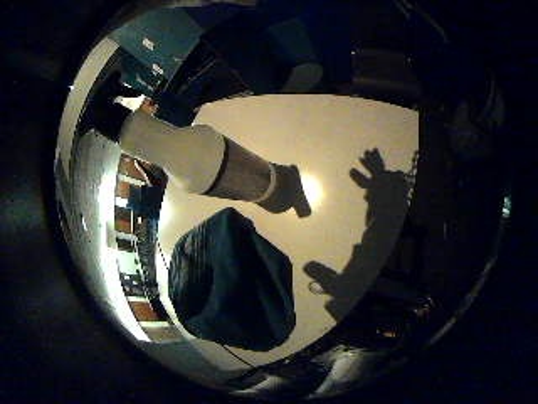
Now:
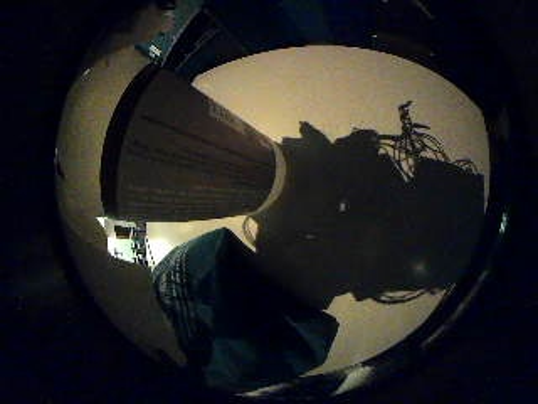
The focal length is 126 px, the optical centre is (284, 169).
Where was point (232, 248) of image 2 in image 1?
[234, 214]
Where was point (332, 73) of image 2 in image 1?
[285, 118]
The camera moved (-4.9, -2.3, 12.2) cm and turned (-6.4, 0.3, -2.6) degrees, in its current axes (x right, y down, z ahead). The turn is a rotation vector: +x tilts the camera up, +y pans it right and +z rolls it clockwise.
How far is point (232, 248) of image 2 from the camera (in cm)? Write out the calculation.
Same point in image 1: (234, 214)
Lens distortion: too large to triangulate
Estimated depth ≈ 10.6 cm
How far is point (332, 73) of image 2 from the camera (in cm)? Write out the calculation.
Same point in image 1: (285, 118)
Lens distortion: too large to triangulate
Estimated depth ≈ 12.0 cm
